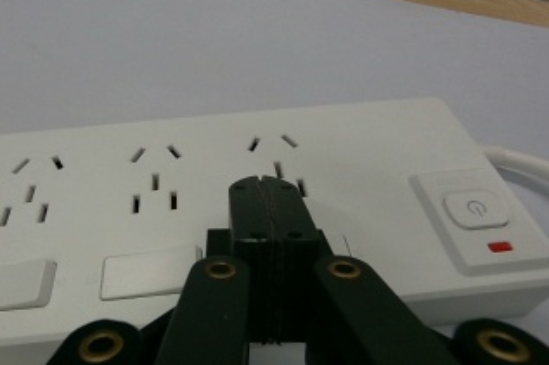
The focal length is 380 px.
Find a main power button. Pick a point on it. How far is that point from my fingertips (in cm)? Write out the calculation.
Where the fingertips would meet: at (257, 213), depth ≈ 11.2 cm
Main power button: at (477, 208), depth ≈ 11.7 cm
Ahead = object depth - fingertip depth = 11.7 - 11.2 = 0.5 cm
Right of the fingertips ≈ 6.9 cm
Down from the fingertips ≈ -0.1 cm
Total distance = √(ahead² + right² + down²) = √(0.5² + 6.9² + (-0.1)²) = 6.9 cm
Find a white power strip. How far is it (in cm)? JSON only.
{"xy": [40, 236], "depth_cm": 11.9}
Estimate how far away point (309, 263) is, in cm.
7.8
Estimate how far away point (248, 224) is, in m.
0.083
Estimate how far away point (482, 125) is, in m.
0.180
